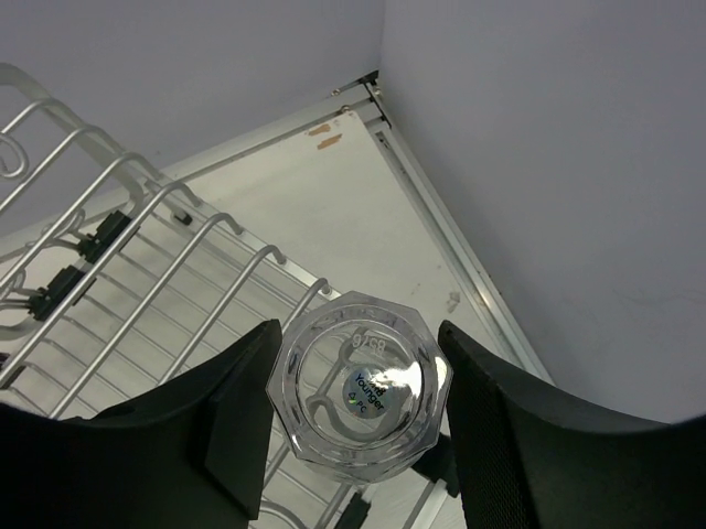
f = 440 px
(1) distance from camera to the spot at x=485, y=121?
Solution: Approx. 371 mm.
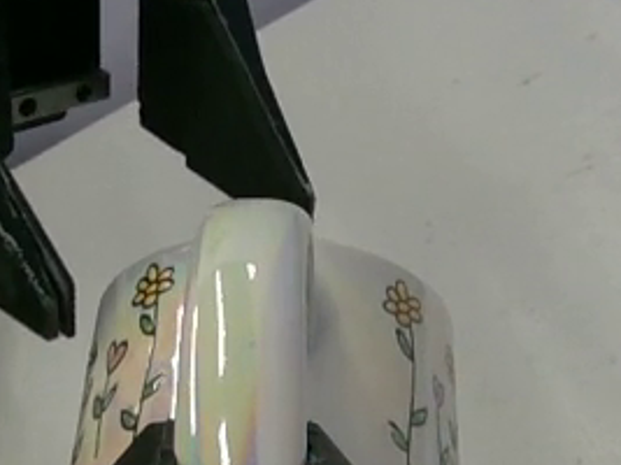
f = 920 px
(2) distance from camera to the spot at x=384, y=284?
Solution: Approx. 192 mm.
